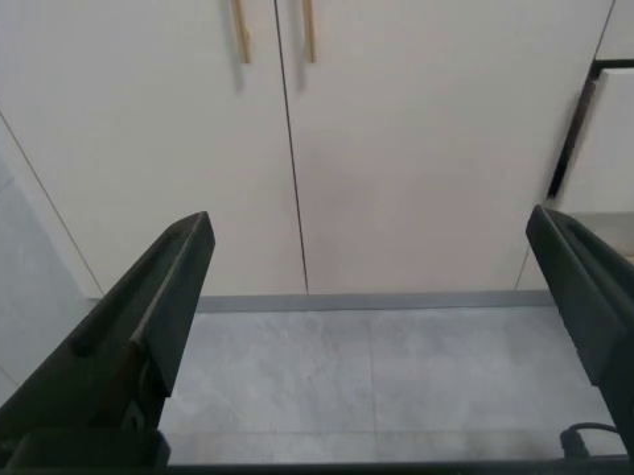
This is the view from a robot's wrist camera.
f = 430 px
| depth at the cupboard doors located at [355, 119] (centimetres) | 62.1 |
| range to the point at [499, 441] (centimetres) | 71.5 |
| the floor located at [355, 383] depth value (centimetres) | 82.5 |
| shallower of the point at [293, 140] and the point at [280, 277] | point at [293, 140] |
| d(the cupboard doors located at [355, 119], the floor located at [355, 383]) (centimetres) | 50.1 |
